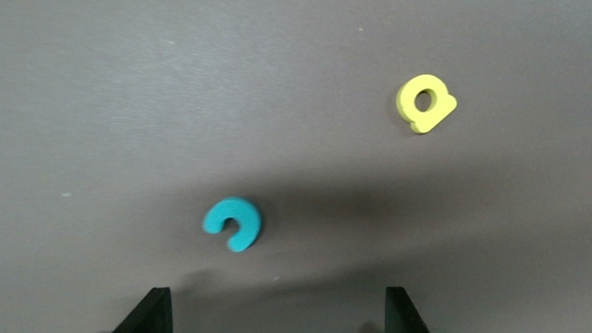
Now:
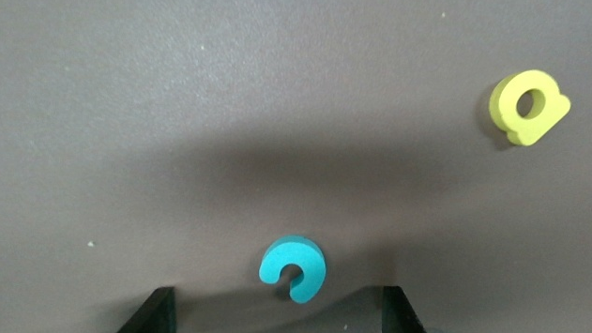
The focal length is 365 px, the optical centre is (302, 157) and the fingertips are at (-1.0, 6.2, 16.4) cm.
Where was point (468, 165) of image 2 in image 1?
[380, 148]
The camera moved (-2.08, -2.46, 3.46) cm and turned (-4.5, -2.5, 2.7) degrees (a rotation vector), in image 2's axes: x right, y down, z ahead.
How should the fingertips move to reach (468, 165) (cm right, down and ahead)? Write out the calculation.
Match in image 1: (380, 148)
Lens distortion: small
Without the rotation = (380, 148) rotated by (4.5, 2.5, -2.7) degrees = (396, 115)
Parallax in x = 396 - 468 = -72 px
Pixels from centre = 396 - 302 = 94 px
Depth = (focal length · move right - pixels from centre · move ahead) / parallax = (365 · (-2.08) - 94 · 3.46) / (-72) = (-759.2 - 325.24) / (-72) = -1084.44 / (-72) = 15.1 cm
Right of the camera = (x - centre x) · depth / focal length = (468 - 302) · 15.1 / 365 = 6.9 cm
Down from the camera = (y - centre y) · depth / focal length = (165 - 157) · 15.1 / 365 = 0.3 cm
From the fingertips = (right, down, depth) - fingertips = (6.9, 0.3, 15.1) - (-1.0, 6.2, 16.4) = (7.9, -5.9, -1.3) cm
If I closed now, would that point be between the fingertips? no
